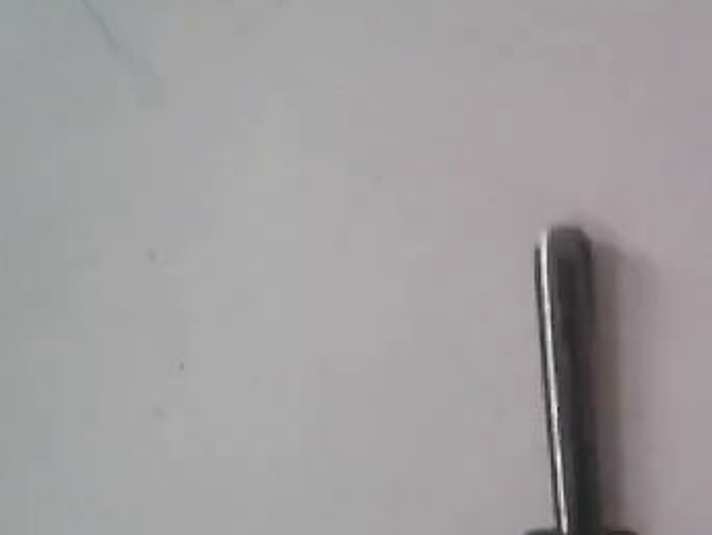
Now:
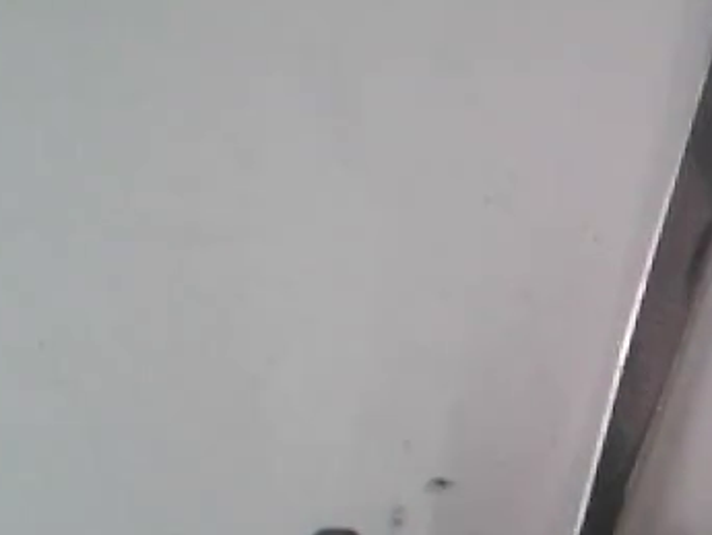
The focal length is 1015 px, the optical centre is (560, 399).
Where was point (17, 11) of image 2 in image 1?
out of view
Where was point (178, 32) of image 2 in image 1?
out of view
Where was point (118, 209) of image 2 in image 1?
out of view
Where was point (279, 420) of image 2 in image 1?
out of view
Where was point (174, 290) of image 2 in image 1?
out of view
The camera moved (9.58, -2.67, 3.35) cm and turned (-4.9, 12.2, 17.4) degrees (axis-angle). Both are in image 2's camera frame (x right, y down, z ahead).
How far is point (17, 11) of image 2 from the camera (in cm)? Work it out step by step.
Match in image 1: out of view, so can't triangulate
Depth ≈ 14.9 cm
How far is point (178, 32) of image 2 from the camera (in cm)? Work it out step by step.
Match in image 1: out of view, so can't triangulate
Depth ≈ 15.0 cm
